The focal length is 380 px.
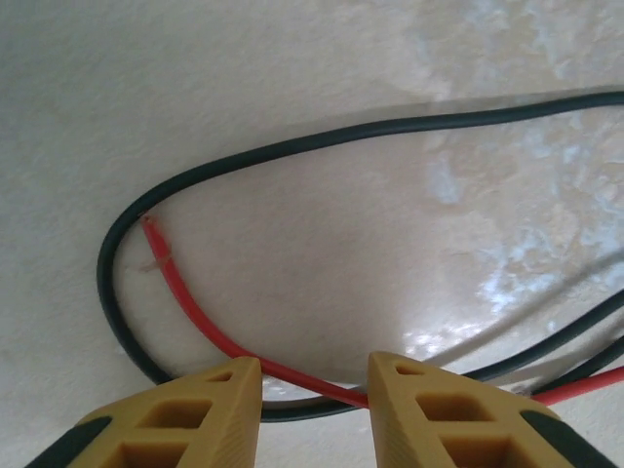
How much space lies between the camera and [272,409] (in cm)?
9.8

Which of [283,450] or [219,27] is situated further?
[283,450]

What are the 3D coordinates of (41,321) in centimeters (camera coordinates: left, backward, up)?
(6.1, -8.7, -2.1)

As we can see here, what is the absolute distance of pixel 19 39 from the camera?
0.07m

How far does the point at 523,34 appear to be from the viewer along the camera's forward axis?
0.08 metres

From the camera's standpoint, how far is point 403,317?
97 mm

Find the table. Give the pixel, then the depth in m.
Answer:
(292,58), 0.080 m

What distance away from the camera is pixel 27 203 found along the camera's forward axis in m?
0.08

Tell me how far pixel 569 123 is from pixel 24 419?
150mm

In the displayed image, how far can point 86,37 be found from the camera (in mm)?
75

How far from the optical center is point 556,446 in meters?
0.05

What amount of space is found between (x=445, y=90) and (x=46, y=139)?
8.7cm

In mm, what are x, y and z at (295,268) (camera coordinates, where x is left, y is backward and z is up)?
(3, -91, -9)

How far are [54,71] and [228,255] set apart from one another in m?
0.05

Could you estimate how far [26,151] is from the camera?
7.8 centimetres

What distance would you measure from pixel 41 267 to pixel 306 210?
0.199 feet
